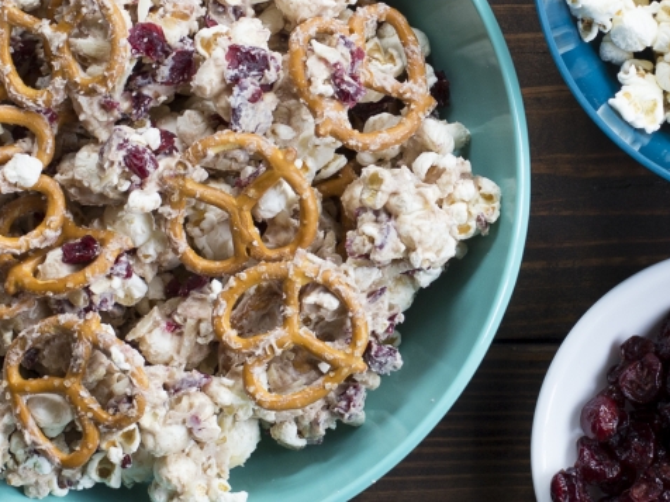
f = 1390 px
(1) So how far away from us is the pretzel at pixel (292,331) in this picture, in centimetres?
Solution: 38.0cm
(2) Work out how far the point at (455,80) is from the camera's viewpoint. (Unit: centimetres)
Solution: 42.3cm
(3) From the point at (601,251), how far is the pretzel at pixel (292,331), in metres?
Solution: 0.140m
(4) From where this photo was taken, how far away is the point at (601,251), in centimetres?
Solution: 47.4cm
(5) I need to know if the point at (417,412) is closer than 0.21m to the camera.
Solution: no
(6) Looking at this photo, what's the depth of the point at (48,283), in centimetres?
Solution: 37.9cm
